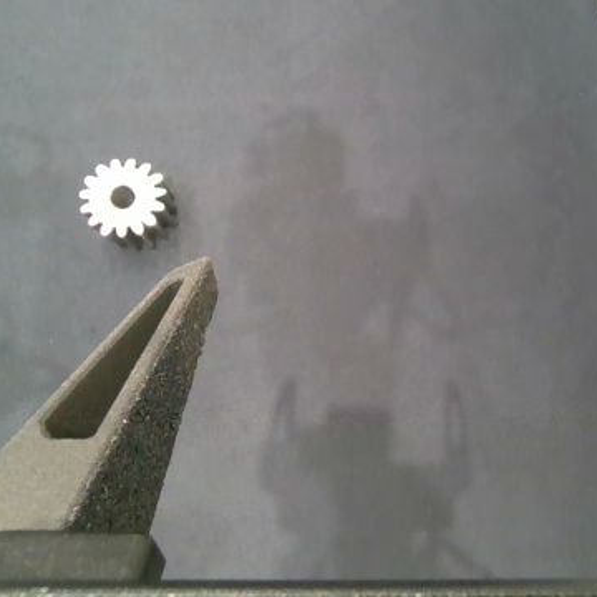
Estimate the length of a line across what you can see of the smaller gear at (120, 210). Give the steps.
Real span ~ 4.9 cm
Endpoints: (100, 233), (155, 173)
Span in pixels = sqrt((155 - 100)**2 + (233 - 173)**2) = 81 px
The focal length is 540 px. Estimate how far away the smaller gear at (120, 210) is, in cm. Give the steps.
Distance from the camera = focal length * real span / span in pixels = 540 * 4.9 / 81 = 32.7 cm
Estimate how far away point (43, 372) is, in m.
0.331
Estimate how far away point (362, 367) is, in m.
0.352
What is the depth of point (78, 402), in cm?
8.4
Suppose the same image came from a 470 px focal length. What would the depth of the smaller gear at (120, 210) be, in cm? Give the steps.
Distance from the camera = focal length * real span / span in pixels = 470 * 4.9 / 81 = 28.4 cm
